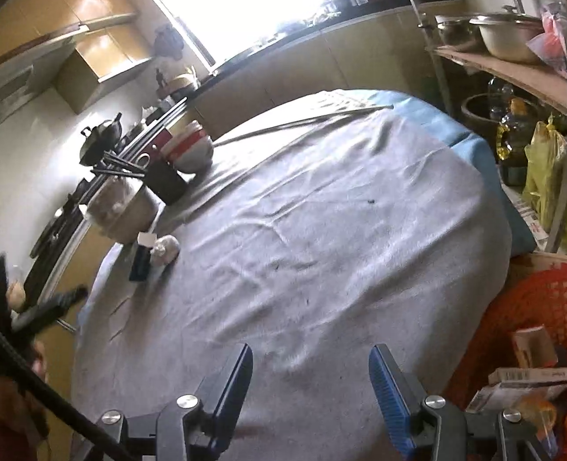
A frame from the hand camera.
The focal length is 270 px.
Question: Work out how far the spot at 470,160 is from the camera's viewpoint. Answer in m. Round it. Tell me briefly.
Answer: The spot at 470,160 sits 0.22m from the camera.

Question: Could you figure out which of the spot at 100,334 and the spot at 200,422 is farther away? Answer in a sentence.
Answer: Of the spot at 100,334 and the spot at 200,422, the more distant from the viewpoint is the spot at 100,334.

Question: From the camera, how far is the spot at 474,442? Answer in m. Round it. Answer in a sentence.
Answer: Seen from the camera, the spot at 474,442 lies at a depth of 0.05m.

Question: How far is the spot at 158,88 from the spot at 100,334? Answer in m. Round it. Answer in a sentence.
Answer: The actual distance between the spot at 158,88 and the spot at 100,334 is close to 2.08m.

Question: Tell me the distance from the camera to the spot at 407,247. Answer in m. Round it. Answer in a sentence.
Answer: Seen from the camera, the spot at 407,247 lies at a depth of 0.20m.

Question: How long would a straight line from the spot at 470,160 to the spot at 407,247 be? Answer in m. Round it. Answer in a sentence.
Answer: In the real scene, the spot at 470,160 and the spot at 407,247 are separated by 0.12m, point to point.

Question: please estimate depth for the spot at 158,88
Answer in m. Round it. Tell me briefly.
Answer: Measured from the camera, the spot at 158,88 is 1.84m away.

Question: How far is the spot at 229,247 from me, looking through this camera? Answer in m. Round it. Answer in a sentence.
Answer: Looking through the camera, the spot at 229,247 is about 0.35m away.

